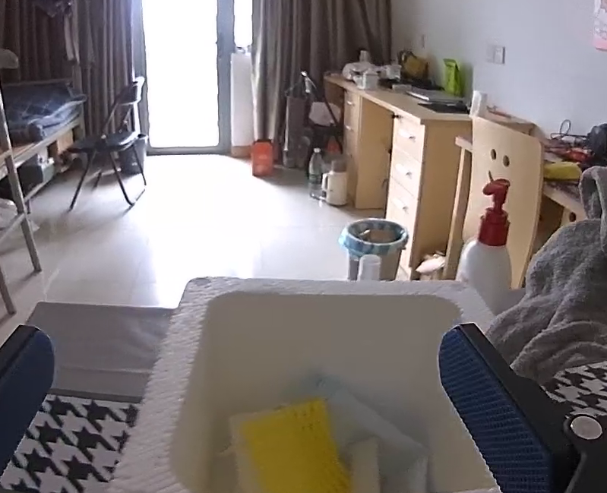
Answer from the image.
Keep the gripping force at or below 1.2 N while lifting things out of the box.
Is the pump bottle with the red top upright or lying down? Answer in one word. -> Upright
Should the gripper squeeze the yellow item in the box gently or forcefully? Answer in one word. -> Gently
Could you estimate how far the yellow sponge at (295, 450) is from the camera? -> 0.8 ft
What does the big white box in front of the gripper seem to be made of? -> It seems to be made of white polystyrene foam.
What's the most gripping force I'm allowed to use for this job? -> 1.2 N
